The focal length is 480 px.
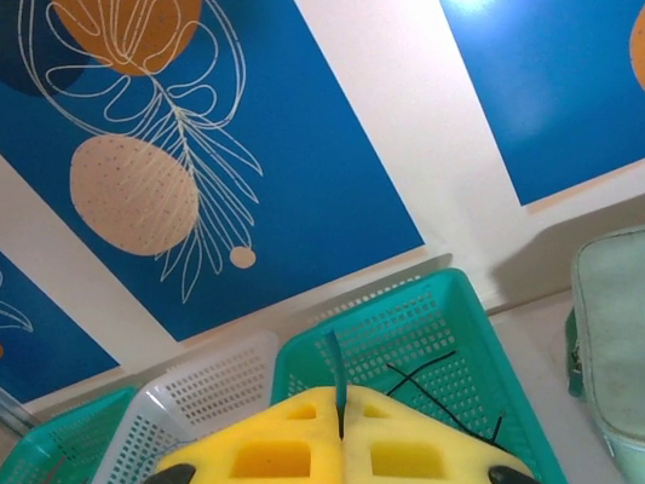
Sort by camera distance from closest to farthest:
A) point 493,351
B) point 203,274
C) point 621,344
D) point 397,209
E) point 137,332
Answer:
point 621,344, point 493,351, point 397,209, point 203,274, point 137,332

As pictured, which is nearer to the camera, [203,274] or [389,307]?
[389,307]

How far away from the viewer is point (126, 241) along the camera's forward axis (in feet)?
2.140

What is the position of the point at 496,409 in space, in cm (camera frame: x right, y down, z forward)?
(18.5, 17.8, 49.7)

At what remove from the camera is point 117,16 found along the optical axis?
0.496 meters

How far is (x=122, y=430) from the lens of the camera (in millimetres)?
670

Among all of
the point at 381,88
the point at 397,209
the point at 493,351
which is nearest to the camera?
the point at 493,351

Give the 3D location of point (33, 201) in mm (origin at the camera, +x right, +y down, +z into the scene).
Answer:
(-381, -53, 632)

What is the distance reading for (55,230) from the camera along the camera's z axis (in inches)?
25.77

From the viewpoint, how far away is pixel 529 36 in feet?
1.514

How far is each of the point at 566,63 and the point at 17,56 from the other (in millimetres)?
588

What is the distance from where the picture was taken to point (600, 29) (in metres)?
0.451

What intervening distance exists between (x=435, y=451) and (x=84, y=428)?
0.890 metres

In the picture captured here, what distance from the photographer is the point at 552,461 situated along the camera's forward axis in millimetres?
338

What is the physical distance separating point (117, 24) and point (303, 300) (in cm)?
40.3

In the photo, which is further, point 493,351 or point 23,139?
point 23,139

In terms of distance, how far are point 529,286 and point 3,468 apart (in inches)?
33.55

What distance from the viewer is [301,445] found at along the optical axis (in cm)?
7.2

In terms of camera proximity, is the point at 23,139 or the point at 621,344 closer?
the point at 621,344

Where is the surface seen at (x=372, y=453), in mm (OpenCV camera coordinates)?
(7, 31, 70)

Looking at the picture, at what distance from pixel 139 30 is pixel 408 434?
1.766 feet

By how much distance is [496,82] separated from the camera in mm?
489

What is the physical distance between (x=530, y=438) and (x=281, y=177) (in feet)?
1.243
